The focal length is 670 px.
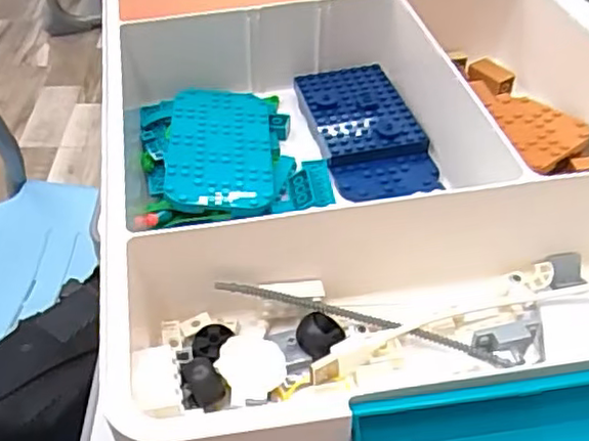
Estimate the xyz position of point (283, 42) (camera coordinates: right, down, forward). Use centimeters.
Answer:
(-1.0, -12.6, 48.2)

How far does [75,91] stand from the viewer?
158.3 cm

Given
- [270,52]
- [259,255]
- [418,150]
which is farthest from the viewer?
[270,52]

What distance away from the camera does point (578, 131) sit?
16.71 inches

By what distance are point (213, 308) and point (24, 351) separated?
335 millimetres

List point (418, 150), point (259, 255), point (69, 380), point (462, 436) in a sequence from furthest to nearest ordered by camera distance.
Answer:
point (69, 380)
point (418, 150)
point (259, 255)
point (462, 436)

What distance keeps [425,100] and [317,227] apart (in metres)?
0.249

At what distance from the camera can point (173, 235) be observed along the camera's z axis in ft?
0.997

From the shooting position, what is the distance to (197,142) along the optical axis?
0.422 m

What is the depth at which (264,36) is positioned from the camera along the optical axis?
47.7cm

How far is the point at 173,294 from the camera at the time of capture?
1.085ft

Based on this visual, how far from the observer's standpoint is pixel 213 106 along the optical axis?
0.451 m

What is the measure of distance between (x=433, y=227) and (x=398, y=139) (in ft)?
0.368

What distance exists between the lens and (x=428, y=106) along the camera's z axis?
53.5 centimetres

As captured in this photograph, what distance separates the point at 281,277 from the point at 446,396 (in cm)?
11.5

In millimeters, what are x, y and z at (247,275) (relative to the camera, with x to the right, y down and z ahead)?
(-24, 27, 333)

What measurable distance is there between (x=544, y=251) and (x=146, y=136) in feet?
0.813

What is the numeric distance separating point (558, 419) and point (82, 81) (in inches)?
62.15

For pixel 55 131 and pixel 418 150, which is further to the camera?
pixel 55 131

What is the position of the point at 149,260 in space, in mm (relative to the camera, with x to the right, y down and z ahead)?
(-69, 19, 312)

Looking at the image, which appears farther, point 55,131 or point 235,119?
point 55,131

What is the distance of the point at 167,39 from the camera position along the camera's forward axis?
466mm

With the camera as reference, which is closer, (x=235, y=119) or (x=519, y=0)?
(x=235, y=119)
